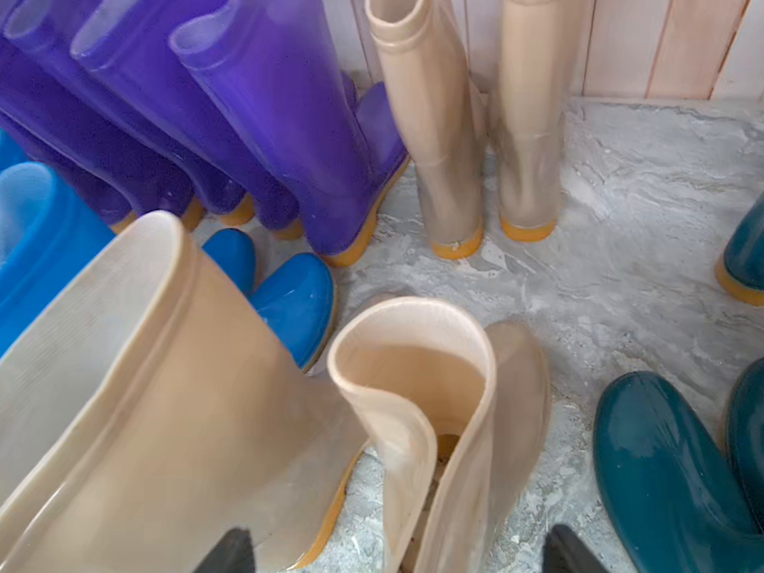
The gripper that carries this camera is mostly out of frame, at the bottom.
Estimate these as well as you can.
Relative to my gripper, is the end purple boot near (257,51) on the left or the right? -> Left
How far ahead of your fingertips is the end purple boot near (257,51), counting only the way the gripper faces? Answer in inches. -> About 10.8 inches
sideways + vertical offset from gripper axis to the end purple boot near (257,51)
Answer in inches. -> Left 3.8 inches / up 3.4 inches
